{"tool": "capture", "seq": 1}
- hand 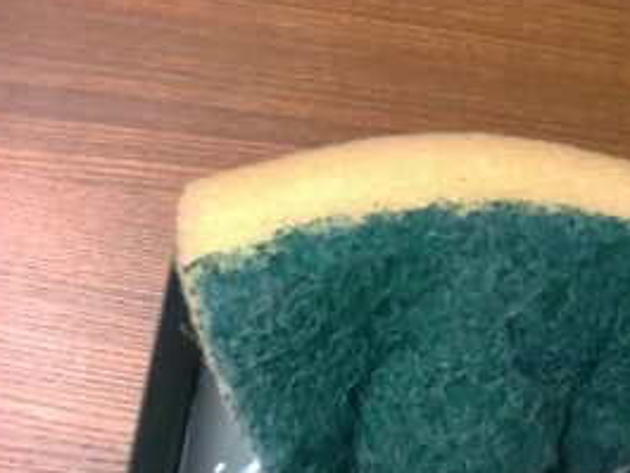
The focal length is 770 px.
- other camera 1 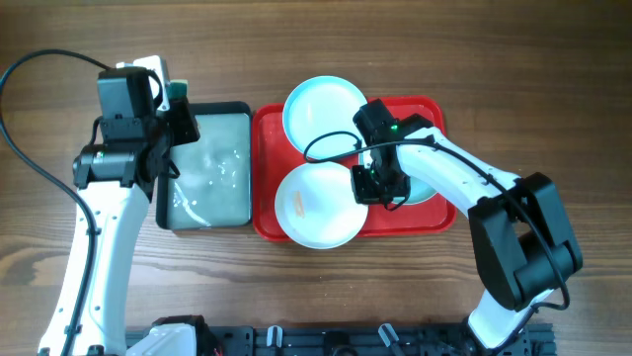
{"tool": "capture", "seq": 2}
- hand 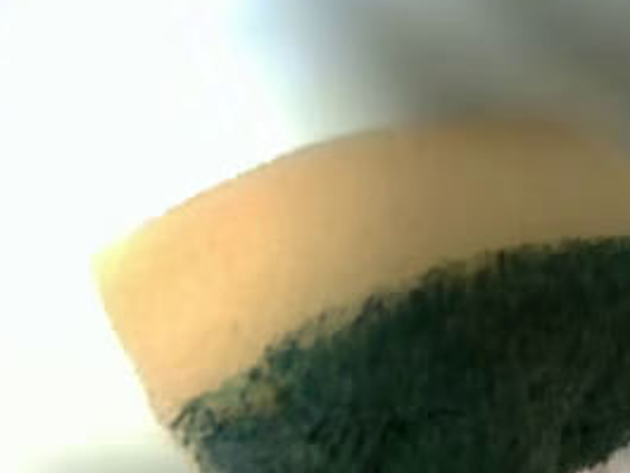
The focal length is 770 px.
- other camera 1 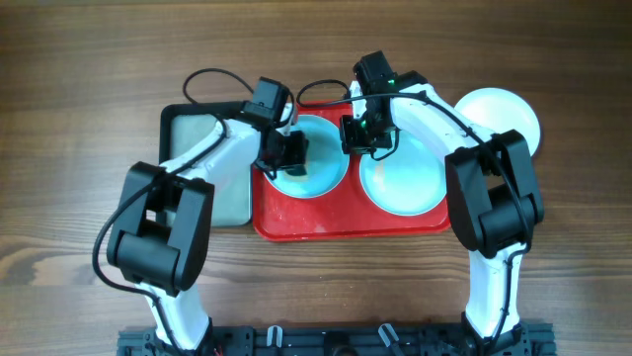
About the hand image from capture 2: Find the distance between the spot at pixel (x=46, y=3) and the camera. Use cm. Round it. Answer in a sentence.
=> I'd say 8 cm.
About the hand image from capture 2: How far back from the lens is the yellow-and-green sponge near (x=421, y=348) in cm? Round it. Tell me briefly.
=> 7 cm.
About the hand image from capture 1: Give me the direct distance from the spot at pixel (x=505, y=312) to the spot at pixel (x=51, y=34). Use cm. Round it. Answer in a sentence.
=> It comes to 33 cm.
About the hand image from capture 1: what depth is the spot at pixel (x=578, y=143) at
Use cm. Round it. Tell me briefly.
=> 33 cm.
